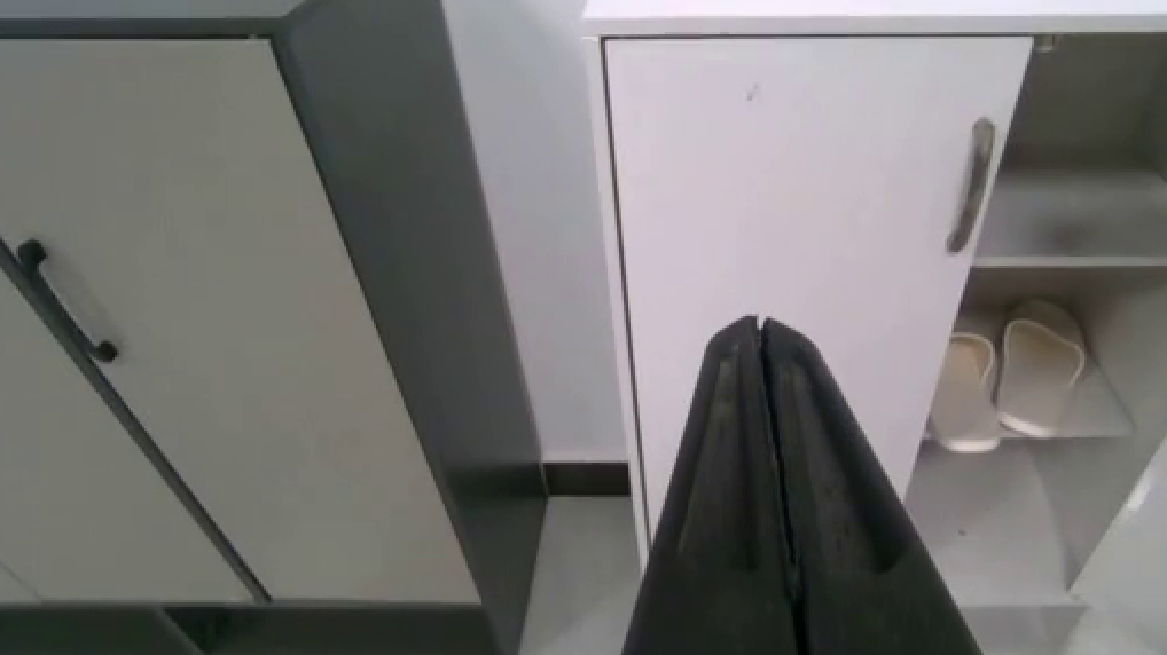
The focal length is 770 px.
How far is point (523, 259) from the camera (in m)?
0.846
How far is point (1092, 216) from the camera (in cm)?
64.5
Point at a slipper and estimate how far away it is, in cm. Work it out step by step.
Position in the image: (1046, 358)
Opposite edges: (1002, 365), (1082, 372)
Apparent size = √((1082 − 1002)² + (372 − 365)²) = 80 px
True size ≈ 7.9 cm
Depth = focal length × true size / apparent size = 770 × 7.9 / 80 = 76.0 cm
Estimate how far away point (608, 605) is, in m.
0.991
